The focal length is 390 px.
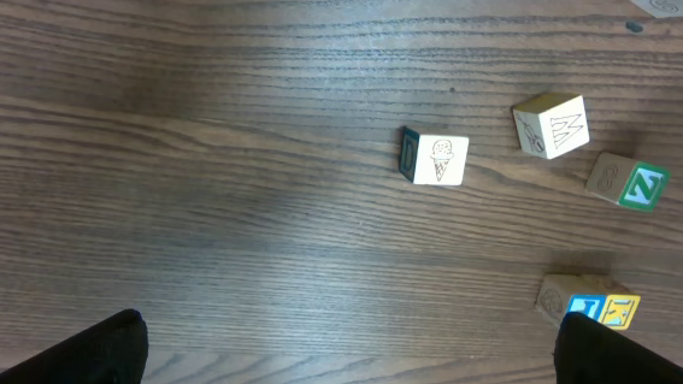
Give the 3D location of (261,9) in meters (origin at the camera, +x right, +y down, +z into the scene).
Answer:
(-0.043, -0.099, 0.213)

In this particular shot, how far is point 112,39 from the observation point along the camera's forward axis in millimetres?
205

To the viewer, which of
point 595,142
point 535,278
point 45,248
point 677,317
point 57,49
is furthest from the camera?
point 677,317

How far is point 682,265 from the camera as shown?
1.056 ft

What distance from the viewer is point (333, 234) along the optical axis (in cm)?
26.1

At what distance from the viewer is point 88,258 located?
240 mm

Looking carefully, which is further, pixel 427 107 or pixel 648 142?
pixel 648 142

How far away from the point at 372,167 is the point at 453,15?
0.102 m

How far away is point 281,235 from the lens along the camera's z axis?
256 millimetres

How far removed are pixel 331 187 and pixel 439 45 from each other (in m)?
0.108

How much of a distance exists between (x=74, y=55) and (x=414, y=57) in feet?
0.612

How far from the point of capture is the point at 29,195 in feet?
0.731

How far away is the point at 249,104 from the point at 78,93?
9.0 centimetres

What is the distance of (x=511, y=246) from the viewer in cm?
28.8

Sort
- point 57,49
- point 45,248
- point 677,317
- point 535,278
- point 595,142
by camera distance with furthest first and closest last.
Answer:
point 677,317 → point 535,278 → point 595,142 → point 45,248 → point 57,49

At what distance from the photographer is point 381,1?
0.221 m

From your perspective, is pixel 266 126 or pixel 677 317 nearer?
pixel 266 126

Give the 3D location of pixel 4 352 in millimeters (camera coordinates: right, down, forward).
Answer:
(-216, 103, 250)

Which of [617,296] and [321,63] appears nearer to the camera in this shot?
[321,63]

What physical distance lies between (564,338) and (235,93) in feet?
0.647

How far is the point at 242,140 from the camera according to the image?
0.233 meters

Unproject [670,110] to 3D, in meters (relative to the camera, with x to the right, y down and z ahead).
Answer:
(0.234, -0.058, 0.274)

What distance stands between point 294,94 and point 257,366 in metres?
0.196
